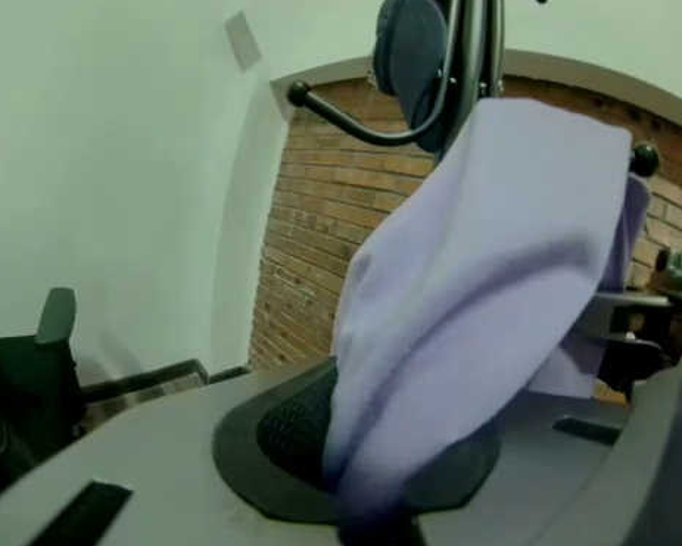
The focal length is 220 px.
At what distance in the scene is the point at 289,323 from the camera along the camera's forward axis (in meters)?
0.866

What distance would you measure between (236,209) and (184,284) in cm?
38.9

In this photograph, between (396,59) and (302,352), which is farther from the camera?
(302,352)

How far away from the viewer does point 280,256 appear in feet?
2.848

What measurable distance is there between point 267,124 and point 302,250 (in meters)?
0.527

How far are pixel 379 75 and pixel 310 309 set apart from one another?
726 millimetres

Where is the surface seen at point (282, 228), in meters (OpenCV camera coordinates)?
(-0.234, -0.174, 0.852)

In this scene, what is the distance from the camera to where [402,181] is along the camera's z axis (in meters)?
0.579

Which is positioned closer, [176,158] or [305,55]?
[305,55]

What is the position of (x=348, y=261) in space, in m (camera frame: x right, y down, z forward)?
(0.023, -0.037, 0.696)

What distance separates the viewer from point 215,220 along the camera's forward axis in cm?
77.5

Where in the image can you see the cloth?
(489, 274)

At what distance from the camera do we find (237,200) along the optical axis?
0.778 metres

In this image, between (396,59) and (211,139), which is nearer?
(396,59)

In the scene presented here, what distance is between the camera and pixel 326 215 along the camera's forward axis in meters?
0.729

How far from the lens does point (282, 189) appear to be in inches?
33.17

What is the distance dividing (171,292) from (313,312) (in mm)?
594

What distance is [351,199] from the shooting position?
2.210 feet
